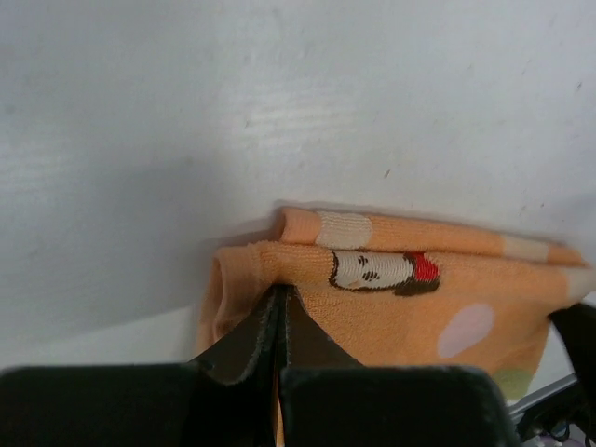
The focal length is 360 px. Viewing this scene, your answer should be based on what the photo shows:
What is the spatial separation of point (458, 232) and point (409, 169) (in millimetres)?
48

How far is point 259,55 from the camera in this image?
0.104 metres

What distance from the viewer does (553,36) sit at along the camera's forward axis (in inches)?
5.51

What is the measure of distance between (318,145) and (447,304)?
12.3 cm

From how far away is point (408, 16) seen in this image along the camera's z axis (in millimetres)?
114

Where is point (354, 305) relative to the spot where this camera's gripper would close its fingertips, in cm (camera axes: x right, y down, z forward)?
(3.1, 1.2, 1.7)

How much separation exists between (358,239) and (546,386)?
1.302 feet

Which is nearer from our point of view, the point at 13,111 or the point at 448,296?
the point at 13,111

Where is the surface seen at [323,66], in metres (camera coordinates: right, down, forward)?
(0.006, -0.050, 0.112)

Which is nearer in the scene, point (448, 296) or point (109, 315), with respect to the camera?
point (109, 315)

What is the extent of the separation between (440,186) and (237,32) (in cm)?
10.7

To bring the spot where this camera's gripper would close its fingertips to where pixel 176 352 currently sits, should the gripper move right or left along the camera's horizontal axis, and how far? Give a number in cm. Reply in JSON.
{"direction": "left", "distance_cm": 4.7}

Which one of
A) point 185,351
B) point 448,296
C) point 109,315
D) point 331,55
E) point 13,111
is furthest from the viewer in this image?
point 448,296

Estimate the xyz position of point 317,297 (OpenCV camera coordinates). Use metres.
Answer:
(0.005, 0.030, 0.151)

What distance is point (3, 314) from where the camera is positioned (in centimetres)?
11.7

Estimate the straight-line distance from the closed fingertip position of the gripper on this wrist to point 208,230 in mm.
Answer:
40

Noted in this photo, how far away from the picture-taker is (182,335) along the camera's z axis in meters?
0.151

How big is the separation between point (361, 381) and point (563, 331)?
281 millimetres

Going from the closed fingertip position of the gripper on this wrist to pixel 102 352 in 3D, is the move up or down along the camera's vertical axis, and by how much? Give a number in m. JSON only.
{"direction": "down", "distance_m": 0.025}

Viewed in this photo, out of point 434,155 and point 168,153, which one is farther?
point 434,155

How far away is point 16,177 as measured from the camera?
0.097 metres

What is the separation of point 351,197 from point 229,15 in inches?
3.05

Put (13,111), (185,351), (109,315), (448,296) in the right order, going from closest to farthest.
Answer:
1. (13,111)
2. (109,315)
3. (185,351)
4. (448,296)

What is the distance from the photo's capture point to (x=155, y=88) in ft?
0.323

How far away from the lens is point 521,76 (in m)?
0.145

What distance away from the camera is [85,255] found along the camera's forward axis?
11.7 cm

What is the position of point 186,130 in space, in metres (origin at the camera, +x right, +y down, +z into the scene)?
(-0.035, -0.028, 0.107)
